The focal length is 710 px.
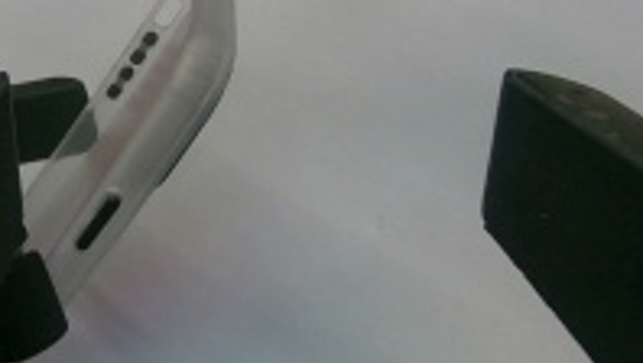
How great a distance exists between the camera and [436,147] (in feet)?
0.83

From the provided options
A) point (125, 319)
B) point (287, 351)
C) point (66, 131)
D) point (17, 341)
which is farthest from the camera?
point (125, 319)

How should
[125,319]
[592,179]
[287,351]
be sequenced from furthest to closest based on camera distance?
[125,319] → [287,351] → [592,179]

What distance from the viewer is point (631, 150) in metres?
0.09

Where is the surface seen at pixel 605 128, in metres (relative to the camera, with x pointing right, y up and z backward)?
(0.034, 0.007, -0.091)

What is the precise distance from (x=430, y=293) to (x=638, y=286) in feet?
0.49

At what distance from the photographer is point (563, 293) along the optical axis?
9.8cm

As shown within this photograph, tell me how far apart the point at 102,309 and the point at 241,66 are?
0.12 m

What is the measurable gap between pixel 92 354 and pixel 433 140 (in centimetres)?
14.7

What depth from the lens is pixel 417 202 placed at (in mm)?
248

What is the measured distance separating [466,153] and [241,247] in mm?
85

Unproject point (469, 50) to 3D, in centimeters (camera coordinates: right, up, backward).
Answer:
(5.3, 4.9, -26.9)

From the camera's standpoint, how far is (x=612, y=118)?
95 millimetres

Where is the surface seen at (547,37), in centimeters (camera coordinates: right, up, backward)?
(7.8, 5.1, -26.2)

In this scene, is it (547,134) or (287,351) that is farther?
(287,351)

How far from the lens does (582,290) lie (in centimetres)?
9.4

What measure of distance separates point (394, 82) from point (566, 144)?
180 mm

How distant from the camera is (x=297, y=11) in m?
0.30

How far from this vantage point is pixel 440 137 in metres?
0.26

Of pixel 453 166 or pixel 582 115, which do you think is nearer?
pixel 582 115

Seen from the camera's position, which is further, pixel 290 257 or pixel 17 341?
pixel 290 257

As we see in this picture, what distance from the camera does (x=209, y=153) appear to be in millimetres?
282

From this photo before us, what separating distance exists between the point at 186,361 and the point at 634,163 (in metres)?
0.19
